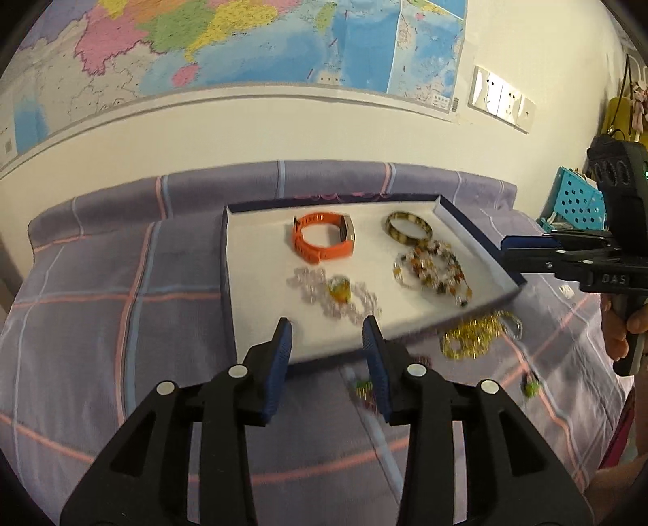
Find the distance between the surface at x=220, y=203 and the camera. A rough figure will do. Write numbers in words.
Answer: Three hundred nine millimetres
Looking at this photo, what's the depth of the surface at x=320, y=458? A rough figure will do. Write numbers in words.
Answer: One hundred sixteen millimetres
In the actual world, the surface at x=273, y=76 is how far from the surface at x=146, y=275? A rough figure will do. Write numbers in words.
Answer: Two hundred seventy-four millimetres
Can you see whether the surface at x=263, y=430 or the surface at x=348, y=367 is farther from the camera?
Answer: The surface at x=348, y=367
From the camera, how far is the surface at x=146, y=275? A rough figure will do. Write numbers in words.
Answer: One hundred ninety-seven millimetres
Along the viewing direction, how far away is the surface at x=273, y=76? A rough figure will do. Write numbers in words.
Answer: Two hundred forty-five millimetres
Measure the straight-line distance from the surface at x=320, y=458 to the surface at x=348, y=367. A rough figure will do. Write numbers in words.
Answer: Sixty-nine millimetres
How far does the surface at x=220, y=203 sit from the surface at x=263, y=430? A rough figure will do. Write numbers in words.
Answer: Two hundred eighty millimetres
